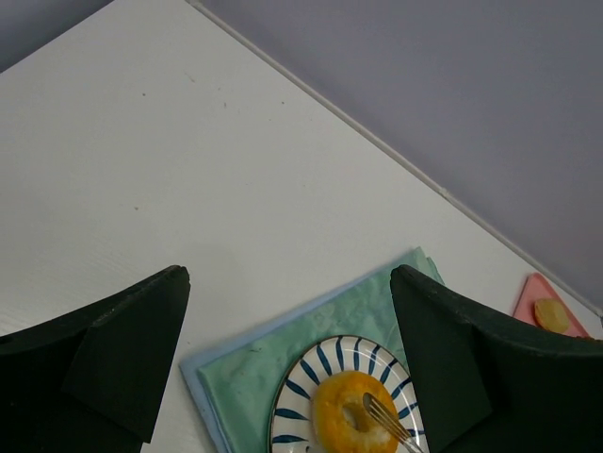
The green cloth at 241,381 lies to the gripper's left.
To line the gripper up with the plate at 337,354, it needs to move four centimetres right.
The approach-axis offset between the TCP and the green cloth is two centimetres.
